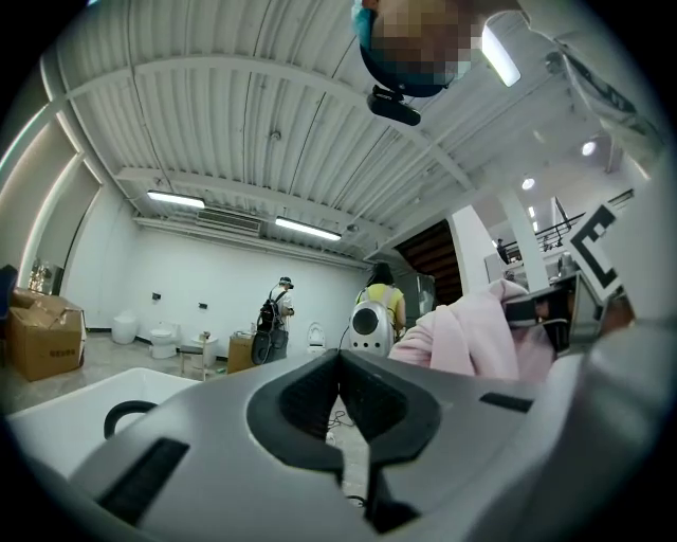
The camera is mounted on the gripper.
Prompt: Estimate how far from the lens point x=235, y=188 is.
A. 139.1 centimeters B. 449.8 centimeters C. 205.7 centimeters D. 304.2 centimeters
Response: C. 205.7 centimeters

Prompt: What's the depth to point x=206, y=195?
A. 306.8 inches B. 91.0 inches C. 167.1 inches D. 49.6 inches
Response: B. 91.0 inches

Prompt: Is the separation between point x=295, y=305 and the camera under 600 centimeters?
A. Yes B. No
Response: A. Yes

